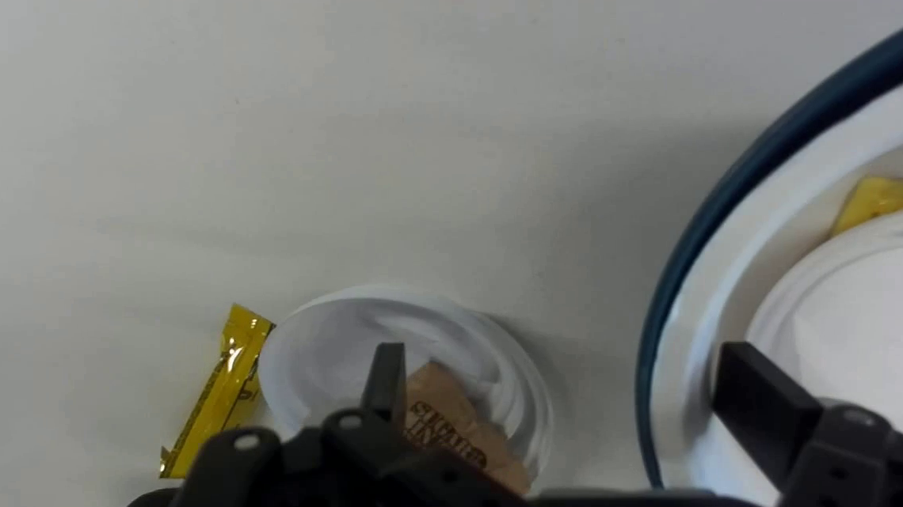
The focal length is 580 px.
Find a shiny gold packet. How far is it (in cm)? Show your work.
Location: (223, 397)
Edge pixels: (202, 392), (252, 417)
Size in pixels = sqrt((252 - 202)^2 + (417 - 392)^2) = 56 px
Real size ≈ 2.5 cm
Depth = focal length * real size / size in pixels = 580 * 2.5 / 56 = 25.9 cm
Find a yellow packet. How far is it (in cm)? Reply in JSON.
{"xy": [879, 202], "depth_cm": 16.3}
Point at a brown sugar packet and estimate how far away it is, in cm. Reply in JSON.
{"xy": [459, 418], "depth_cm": 22.3}
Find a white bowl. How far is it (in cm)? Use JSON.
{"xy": [696, 308], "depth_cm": 14.9}
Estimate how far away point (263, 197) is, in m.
0.234
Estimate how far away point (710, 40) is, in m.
0.172
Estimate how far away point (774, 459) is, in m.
0.132
